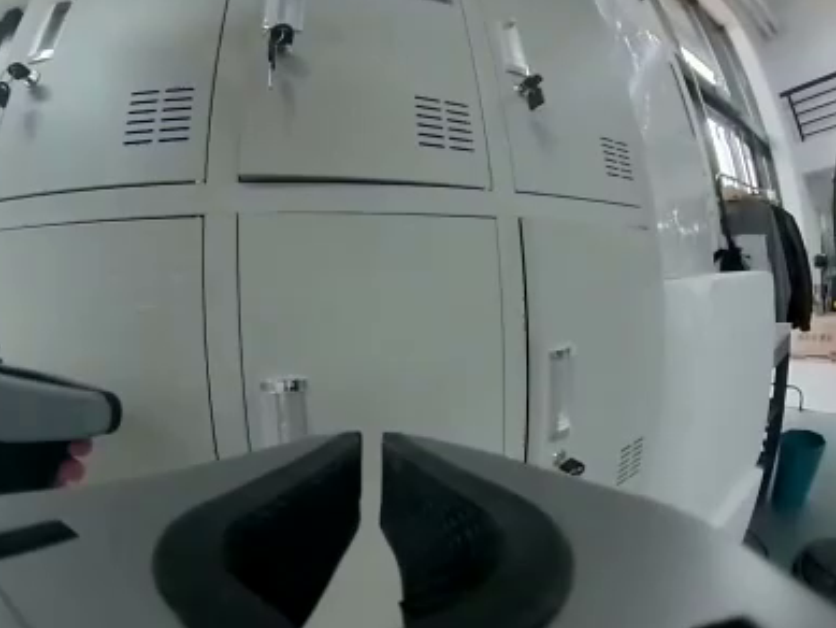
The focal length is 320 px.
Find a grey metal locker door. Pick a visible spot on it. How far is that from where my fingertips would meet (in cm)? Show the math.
Where the fingertips would meet: pixel (358, 433), depth ≈ 10.7 cm
Grey metal locker door: pixel (370, 319), depth ≈ 29.6 cm
Ahead = object depth - fingertip depth = 29.6 - 10.7 = 18.9 cm
Right of the fingertips ≈ 0.0 cm
Down from the fingertips ≈ -1.7 cm
Distance = sqrt(ahead^2 + right^2 + down^2) = sqrt(18.9^2 + 0.0^2 + (-1.7)^2) = 19.0 cm
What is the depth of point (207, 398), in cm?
25.7
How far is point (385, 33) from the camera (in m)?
0.314
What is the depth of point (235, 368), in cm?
26.5
